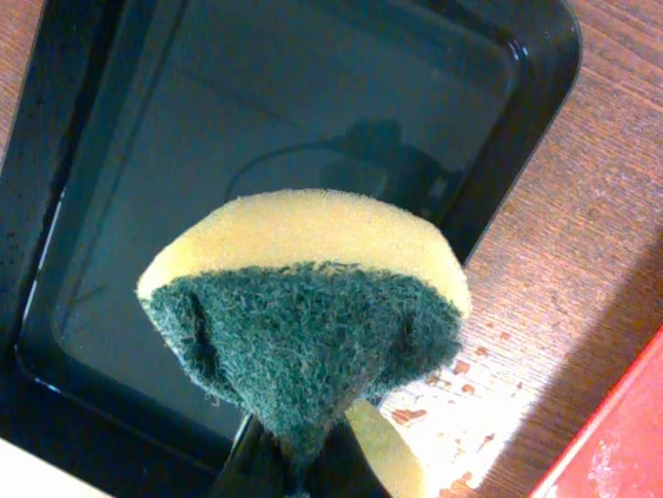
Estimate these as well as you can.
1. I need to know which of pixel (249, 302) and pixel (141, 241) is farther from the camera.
Pixel (141, 241), by depth.
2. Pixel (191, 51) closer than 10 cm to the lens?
No
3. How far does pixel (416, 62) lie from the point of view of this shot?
About 19.2 cm from the camera.
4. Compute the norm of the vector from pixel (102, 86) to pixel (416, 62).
They're about 14.3 cm apart.
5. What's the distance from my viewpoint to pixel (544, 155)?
It's about 20.1 cm away.
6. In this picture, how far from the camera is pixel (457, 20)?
I'd estimate 18.6 cm.
